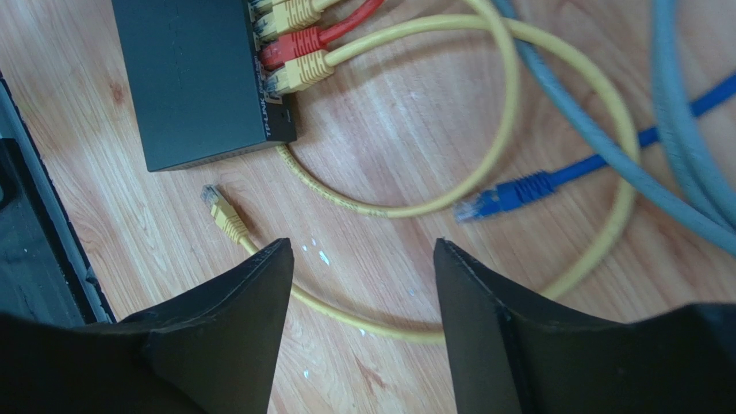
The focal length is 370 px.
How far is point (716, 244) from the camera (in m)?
0.140
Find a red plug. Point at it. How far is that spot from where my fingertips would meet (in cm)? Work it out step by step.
Where the fingertips would meet: pixel (361, 248), depth ~ 14.9 cm
Red plug: pixel (295, 45), depth ~ 18.8 cm
Ahead = object depth - fingertip depth = 18.8 - 14.9 = 3.9 cm
Right of the fingertips ~ -3.4 cm
Down from the fingertips ~ -9.9 cm
Total distance = sqrt(ahead**2 + right**2 + down**2) = sqrt(3.9**2 + (-3.4)**2 + (-9.9)**2) = 11.2 cm
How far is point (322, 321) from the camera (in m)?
0.225
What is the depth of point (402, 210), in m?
0.193
